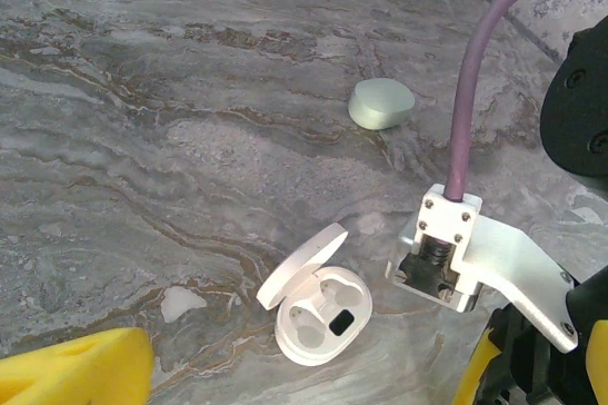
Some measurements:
<question>left/right distance from the fingertips to the white charging case at x=327, y=304
I need it in centimeters. Format: JSON Use signs: + is right.</question>
<answer>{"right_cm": -2.1}</answer>
<question>Along the gripper's forward direction, how far do the fingertips have left to the white charging case at x=327, y=304 in centimeters? Format: JSON</question>
<answer>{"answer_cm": 11.6}</answer>
